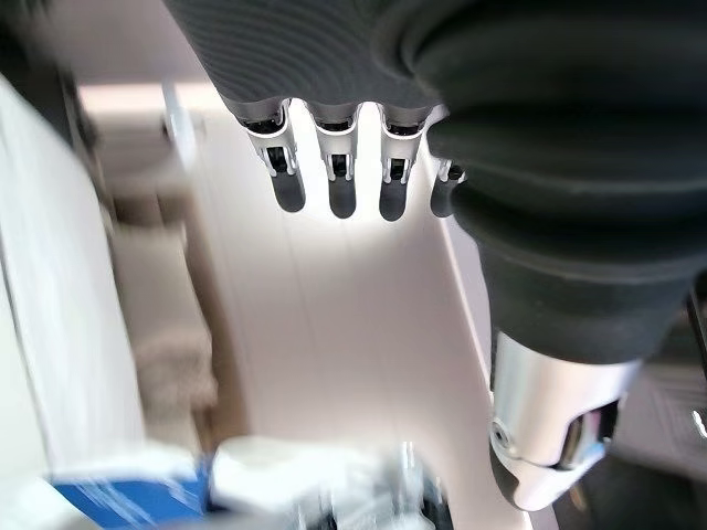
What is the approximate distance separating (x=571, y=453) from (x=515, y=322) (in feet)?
0.13

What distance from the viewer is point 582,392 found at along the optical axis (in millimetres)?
68

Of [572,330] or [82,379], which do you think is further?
[82,379]

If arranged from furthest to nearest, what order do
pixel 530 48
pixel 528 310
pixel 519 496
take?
pixel 519 496 → pixel 528 310 → pixel 530 48

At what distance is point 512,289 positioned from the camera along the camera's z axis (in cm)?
6.5

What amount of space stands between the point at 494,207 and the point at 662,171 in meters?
0.02

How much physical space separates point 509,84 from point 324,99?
0.129 feet

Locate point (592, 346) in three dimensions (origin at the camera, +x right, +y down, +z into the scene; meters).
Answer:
(0.041, 0.011, 0.061)

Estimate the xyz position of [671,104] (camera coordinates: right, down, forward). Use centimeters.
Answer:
(3.6, -2.1, 4.0)

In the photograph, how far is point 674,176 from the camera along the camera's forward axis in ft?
0.14

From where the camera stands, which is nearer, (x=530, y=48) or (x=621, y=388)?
(x=530, y=48)

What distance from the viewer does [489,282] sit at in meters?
0.07

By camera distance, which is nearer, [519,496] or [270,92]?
[270,92]

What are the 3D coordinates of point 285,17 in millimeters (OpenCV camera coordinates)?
(-15, -53, 69)

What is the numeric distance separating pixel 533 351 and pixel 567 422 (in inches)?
0.84

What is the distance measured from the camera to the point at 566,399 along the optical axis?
0.07 metres

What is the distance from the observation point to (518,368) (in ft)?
0.24

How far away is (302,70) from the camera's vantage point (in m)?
0.07

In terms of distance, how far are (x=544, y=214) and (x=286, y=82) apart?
5.4 cm

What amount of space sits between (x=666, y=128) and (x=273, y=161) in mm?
133

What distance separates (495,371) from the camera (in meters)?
0.09

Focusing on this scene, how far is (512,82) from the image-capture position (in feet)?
0.15

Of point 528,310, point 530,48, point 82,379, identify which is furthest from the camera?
point 82,379
